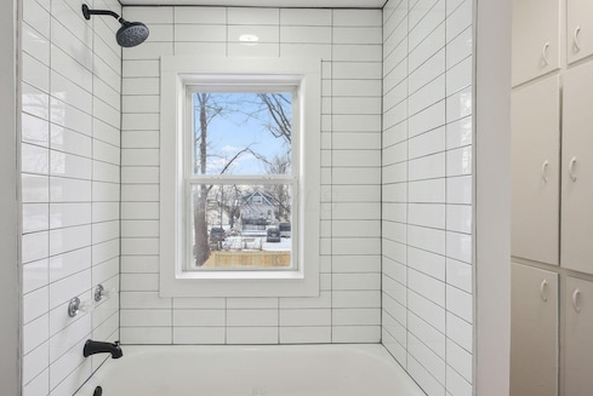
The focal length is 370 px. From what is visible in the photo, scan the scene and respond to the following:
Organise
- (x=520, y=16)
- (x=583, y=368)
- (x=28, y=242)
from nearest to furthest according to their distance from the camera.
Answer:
(x=28, y=242) < (x=583, y=368) < (x=520, y=16)

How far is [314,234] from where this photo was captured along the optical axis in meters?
2.00

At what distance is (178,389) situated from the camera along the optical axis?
6.08 ft

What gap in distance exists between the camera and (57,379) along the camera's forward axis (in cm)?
129

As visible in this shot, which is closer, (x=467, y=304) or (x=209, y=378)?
(x=467, y=304)

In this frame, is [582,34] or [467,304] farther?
[582,34]

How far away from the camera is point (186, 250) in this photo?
80.9 inches

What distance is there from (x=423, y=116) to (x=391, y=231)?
0.62 m

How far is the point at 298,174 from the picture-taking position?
211 cm

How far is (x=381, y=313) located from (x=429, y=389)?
0.55 m

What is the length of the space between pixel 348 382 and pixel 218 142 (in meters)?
1.46

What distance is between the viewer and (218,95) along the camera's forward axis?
6.95 feet

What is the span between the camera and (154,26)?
1.92 metres

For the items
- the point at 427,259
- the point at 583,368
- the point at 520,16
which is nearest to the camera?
the point at 427,259

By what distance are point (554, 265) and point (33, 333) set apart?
230cm

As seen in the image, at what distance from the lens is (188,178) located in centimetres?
206

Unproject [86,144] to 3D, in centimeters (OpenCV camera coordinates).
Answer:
(-89, -23, 150)

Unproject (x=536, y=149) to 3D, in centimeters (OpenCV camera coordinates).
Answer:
(124, -25, 209)

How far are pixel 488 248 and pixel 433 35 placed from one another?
84cm

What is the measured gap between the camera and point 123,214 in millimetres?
1893

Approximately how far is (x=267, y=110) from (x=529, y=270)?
168 centimetres

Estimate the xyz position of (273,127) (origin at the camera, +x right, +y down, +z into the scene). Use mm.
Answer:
(-139, -404, 2143)
